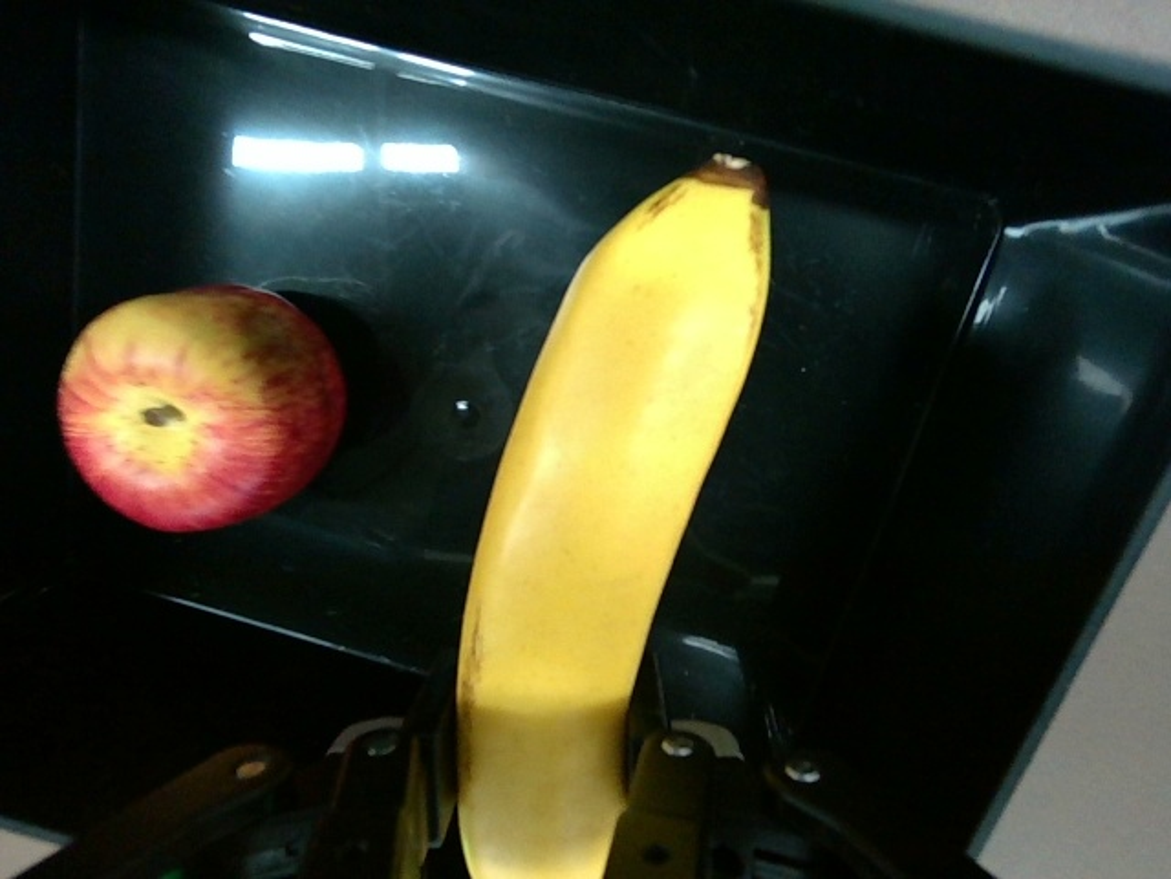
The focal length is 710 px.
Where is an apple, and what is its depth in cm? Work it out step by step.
Position in the image: (202, 394)
Edges: (179, 292), (226, 524)
Size in the image = √((226 - 179)² + (524 - 292)²) = 237 px
Real size ≈ 6.6 cm
Depth = focal length × real size / size in the image = 710 × 6.6 / 237 = 19.8 cm
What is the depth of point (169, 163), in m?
0.239
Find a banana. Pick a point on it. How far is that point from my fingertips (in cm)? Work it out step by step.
Where the fingertips would meet: pixel (546, 715), depth ≈ 16.4 cm
Banana: pixel (641, 370), depth ≈ 11.7 cm
Ahead = object depth - fingertip depth = 11.7 - 16.4 = -4.7 cm
Right of the fingertips ≈ 1.9 cm
Down from the fingertips ≈ -7.5 cm
Straight-line distance = √(ahead² + right² + down²) = √((-4.7)² + 1.9² + (-7.5)²) = 9.1 cm
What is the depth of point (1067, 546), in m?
0.165
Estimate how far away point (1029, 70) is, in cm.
13.2
